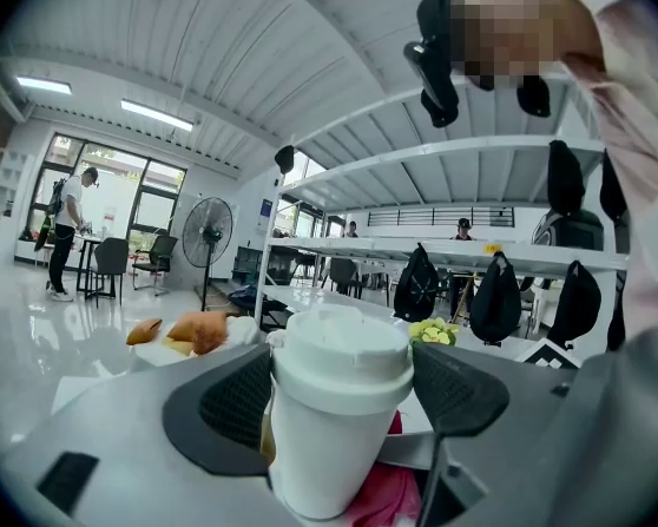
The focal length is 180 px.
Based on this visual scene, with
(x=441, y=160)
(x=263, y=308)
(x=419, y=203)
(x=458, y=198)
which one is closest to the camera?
(x=441, y=160)

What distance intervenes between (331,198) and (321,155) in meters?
0.410

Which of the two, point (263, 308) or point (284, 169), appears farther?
point (263, 308)

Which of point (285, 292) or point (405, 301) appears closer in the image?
point (405, 301)

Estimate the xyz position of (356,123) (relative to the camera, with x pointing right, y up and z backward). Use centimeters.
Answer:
(16.3, 87.4, -92.3)

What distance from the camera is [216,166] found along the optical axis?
3.081 m

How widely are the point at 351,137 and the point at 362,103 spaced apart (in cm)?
99.1

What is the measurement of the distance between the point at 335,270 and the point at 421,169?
1.754 metres

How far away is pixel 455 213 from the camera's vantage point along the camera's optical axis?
14.665 feet

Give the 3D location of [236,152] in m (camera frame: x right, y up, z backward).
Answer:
(-1.776, 2.081, -2.850)

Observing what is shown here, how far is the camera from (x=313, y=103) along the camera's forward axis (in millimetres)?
1667

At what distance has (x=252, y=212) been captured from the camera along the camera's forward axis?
3839 millimetres

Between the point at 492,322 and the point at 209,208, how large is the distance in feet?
7.226

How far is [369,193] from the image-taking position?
3.700 feet

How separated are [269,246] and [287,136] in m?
2.128

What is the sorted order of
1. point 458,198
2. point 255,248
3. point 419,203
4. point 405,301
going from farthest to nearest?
point 255,248
point 419,203
point 458,198
point 405,301

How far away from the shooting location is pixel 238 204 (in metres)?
3.571

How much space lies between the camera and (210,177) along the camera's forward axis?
3064 millimetres

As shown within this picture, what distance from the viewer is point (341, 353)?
64 mm

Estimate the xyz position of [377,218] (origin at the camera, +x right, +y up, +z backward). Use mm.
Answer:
(1727, 1593, -6050)

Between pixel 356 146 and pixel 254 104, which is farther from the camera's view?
pixel 254 104

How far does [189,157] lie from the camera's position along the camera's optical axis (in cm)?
265.6

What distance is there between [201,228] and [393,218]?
5.579m
